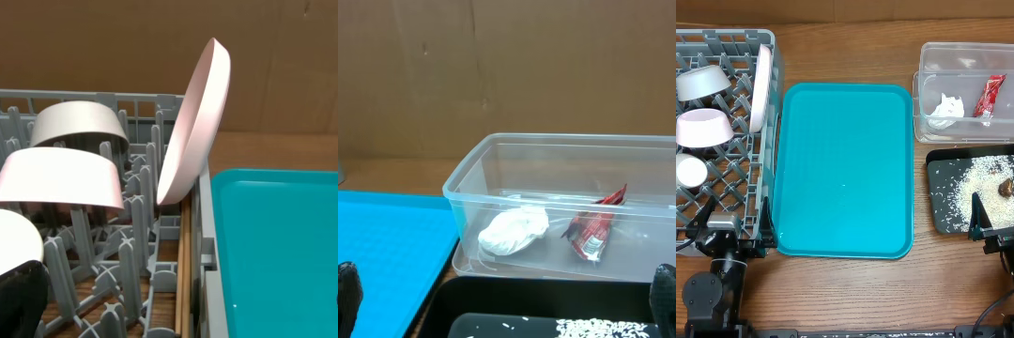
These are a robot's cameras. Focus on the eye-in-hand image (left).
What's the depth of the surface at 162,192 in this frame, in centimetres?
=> 33.7cm
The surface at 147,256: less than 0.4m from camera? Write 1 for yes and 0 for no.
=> 1
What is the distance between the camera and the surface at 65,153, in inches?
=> 10.3in
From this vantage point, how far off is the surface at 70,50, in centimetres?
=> 55.8cm
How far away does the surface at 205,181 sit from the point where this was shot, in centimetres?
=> 25.7cm
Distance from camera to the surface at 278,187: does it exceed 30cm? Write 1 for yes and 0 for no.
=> 1
